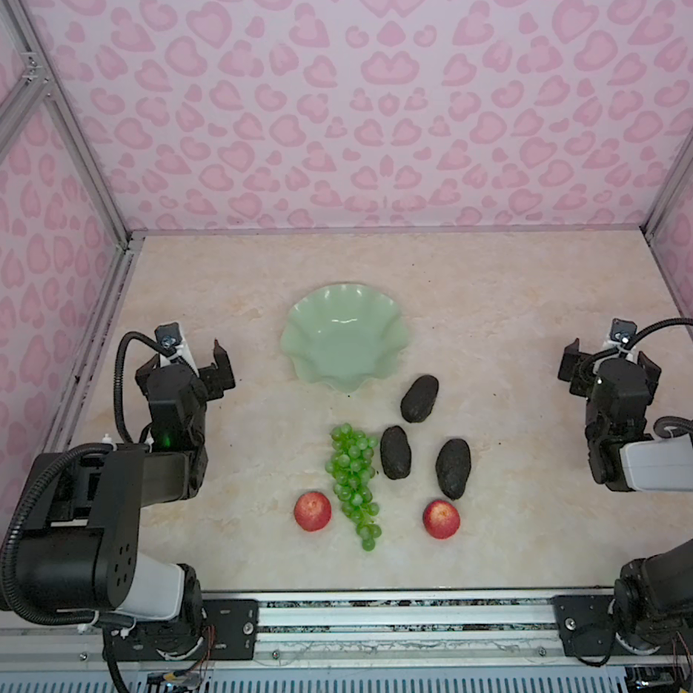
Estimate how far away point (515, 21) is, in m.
0.928
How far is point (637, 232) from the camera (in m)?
1.242
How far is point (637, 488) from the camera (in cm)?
67.2
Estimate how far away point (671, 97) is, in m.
1.019
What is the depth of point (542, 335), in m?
1.057
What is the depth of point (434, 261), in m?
1.182
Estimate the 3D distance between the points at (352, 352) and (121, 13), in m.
0.694
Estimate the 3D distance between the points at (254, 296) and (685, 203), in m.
0.917
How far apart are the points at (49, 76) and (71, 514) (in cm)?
76.8
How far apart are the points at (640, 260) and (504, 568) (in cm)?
71.5
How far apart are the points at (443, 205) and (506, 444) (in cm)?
53.0
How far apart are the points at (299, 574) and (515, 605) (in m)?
0.307
